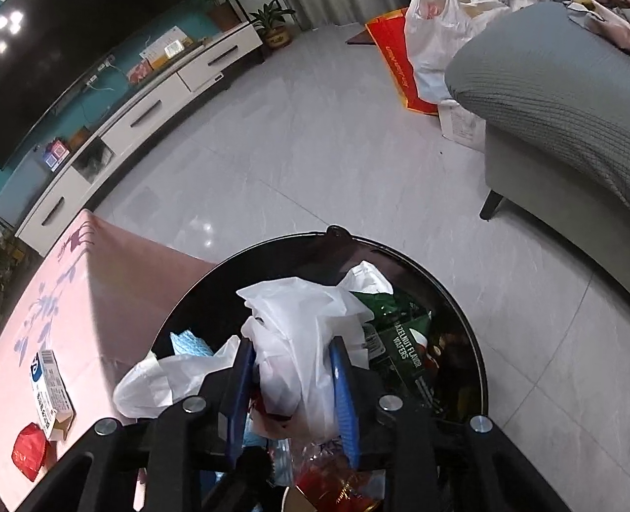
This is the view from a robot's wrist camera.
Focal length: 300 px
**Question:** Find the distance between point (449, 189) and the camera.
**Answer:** About 27.9 in

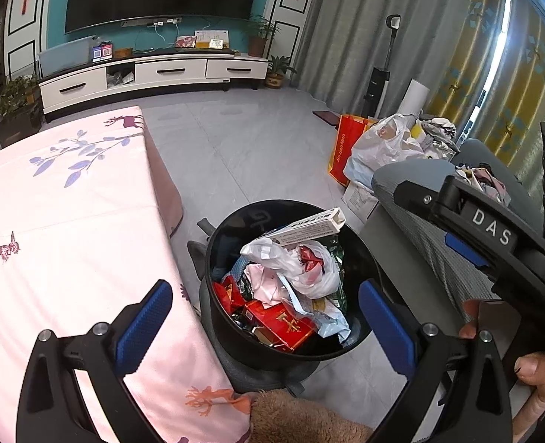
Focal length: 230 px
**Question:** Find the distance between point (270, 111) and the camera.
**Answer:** About 65.8 in

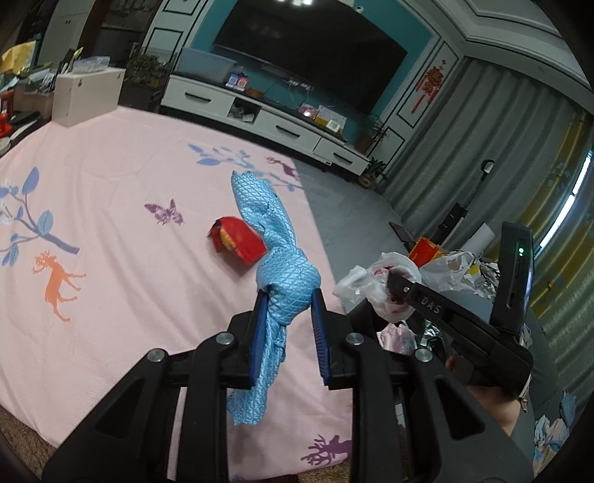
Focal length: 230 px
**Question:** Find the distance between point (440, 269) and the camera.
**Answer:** About 35.1 in

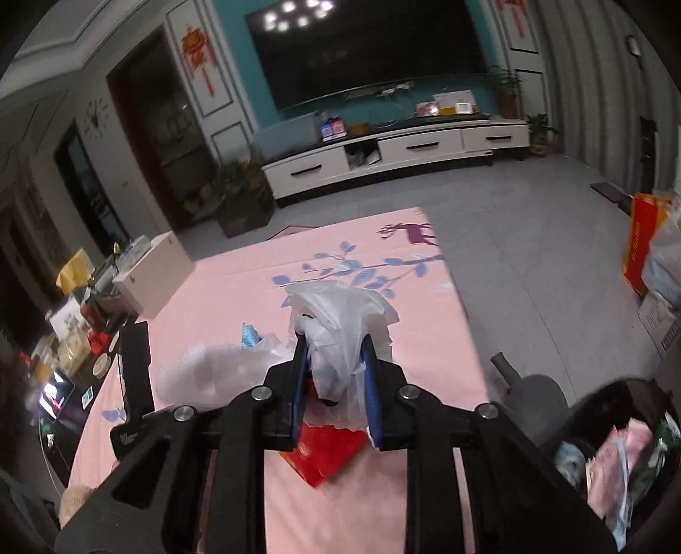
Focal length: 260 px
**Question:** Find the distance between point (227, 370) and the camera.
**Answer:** About 4.7 in

